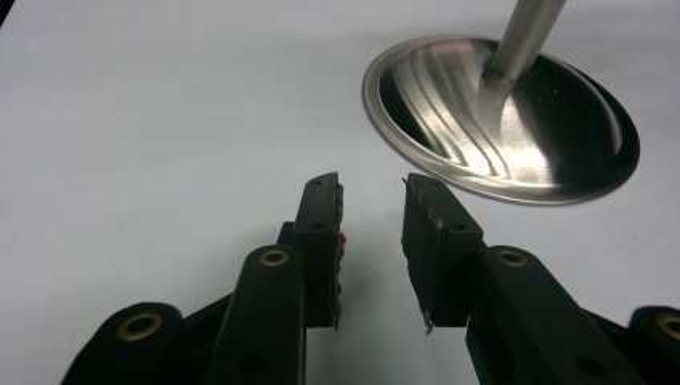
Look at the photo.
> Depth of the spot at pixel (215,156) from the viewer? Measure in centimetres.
I'd estimate 15.9 cm.
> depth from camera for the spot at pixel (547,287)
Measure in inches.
The depth is 2.4 in.
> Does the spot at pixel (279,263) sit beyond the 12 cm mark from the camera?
Nope
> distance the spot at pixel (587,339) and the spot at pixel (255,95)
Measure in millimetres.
179 mm
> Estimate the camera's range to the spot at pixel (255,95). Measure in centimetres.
19.0 cm.
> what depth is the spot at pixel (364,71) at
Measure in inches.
That's 8.3 in.
